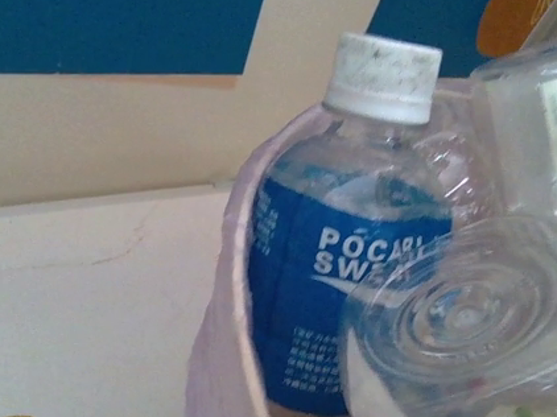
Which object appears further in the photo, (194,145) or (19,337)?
(194,145)

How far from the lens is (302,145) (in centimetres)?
16.5

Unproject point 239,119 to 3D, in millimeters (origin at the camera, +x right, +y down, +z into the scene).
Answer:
(-41, -93, 559)

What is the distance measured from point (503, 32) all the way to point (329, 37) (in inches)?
9.61

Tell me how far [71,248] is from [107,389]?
0.465 ft

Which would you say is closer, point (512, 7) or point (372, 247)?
point (372, 247)

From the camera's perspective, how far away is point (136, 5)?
0.421 m

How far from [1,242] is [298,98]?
324mm

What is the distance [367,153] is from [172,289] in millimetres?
356

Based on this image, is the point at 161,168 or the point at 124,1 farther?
the point at 161,168

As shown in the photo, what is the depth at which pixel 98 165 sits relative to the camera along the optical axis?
0.527m

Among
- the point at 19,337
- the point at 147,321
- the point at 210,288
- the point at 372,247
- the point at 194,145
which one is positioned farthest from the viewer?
the point at 194,145

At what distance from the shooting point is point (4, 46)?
0.403m

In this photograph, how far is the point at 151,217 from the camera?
0.529 metres

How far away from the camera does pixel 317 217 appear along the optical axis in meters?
0.147

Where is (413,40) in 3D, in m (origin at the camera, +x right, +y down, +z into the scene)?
(0.148, -0.183, 0.574)

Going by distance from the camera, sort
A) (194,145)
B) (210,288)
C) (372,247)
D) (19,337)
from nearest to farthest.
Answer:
(372,247) → (19,337) → (210,288) → (194,145)

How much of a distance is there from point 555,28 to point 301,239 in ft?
2.062

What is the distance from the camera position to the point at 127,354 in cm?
42.4

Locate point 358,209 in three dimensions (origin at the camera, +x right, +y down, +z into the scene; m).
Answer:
(0.022, 0.000, 0.146)

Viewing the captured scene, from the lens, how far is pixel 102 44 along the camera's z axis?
1.421ft

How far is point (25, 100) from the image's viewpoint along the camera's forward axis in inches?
17.43

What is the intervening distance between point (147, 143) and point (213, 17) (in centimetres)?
14.5
